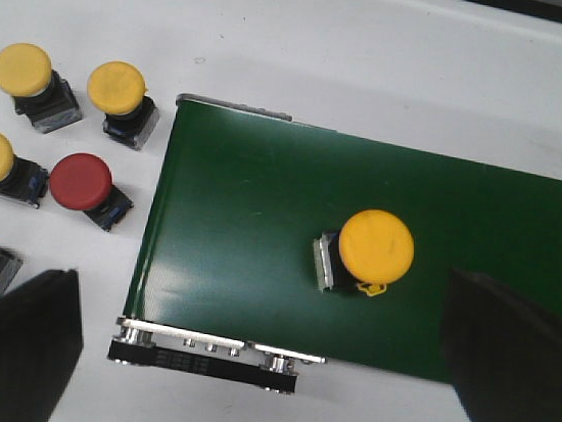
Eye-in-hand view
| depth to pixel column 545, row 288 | 339 millimetres |
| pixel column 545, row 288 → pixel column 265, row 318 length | 185 millimetres |
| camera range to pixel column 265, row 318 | 316 millimetres |
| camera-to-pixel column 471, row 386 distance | 91 millimetres |
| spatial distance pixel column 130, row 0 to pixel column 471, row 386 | 431 millimetres |
